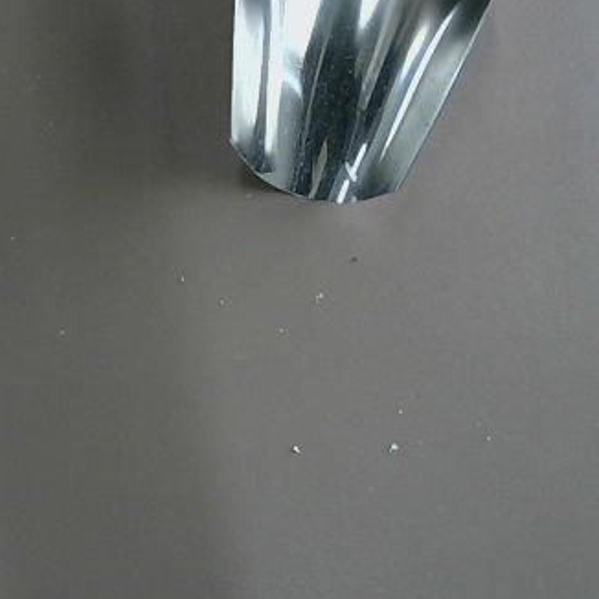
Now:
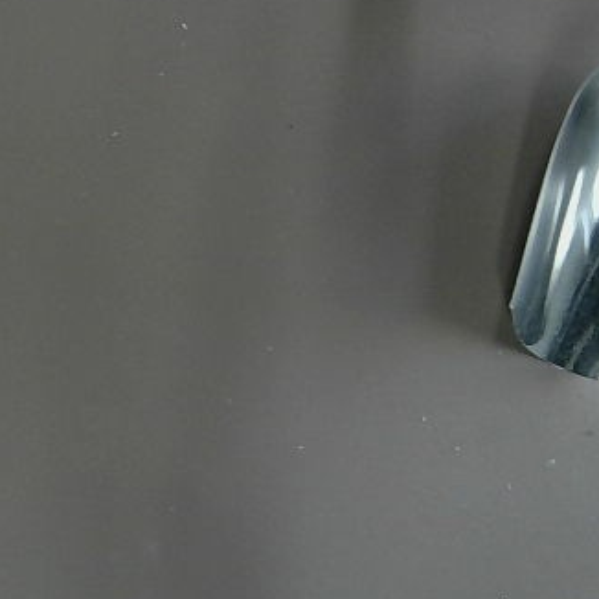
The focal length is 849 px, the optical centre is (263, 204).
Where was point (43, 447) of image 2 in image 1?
out of view
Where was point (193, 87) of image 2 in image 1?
out of view
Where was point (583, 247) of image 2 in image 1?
[296, 63]
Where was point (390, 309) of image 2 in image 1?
[129, 173]
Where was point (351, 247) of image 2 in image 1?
[78, 116]
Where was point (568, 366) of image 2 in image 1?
[312, 193]
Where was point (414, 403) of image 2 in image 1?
[170, 264]
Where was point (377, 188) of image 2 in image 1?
[94, 49]
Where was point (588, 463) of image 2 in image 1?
[359, 291]
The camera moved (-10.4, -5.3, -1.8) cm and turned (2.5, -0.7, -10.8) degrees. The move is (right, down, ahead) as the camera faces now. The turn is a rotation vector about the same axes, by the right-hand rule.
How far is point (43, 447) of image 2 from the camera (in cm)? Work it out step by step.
In image 1: out of view, so can't triangulate
Depth ≈ 36.7 cm
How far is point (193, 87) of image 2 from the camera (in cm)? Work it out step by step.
In image 1: out of view, so can't triangulate
Depth ≈ 37.6 cm
